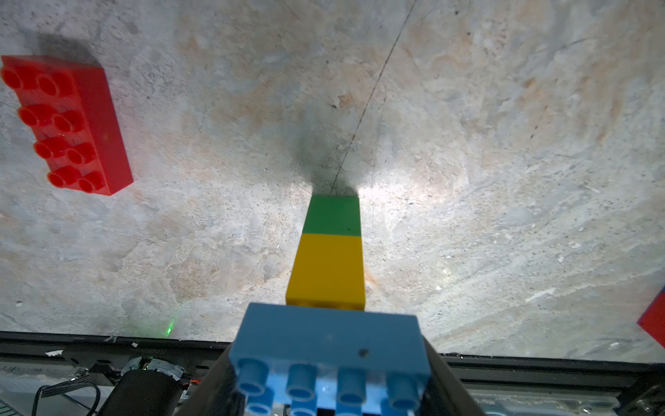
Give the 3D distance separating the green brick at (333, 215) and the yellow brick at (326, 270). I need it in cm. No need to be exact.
Just about 4 cm.

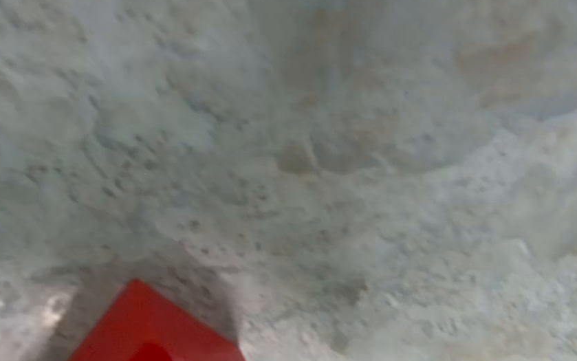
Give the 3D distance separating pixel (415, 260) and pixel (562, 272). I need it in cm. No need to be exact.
Just about 4 cm.

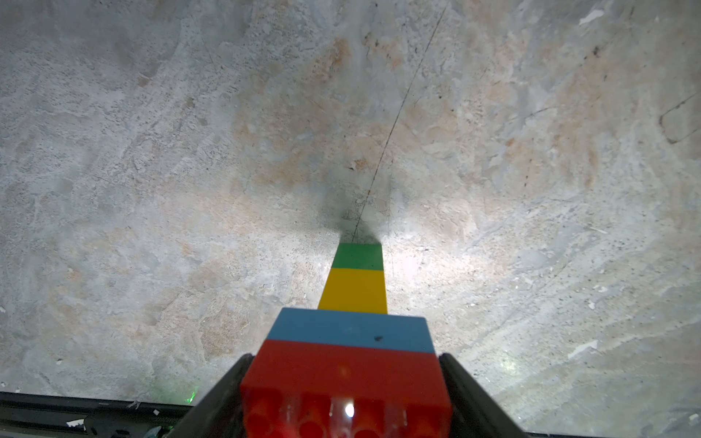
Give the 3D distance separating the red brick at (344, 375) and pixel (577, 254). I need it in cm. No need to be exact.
Just about 18 cm.

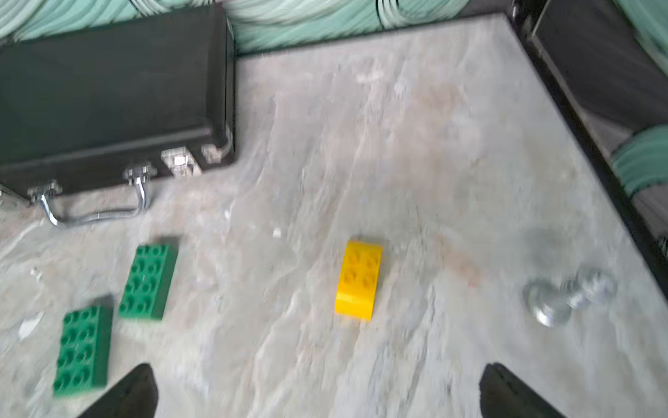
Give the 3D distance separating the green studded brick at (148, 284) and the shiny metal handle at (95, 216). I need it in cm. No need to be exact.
Just about 12 cm.

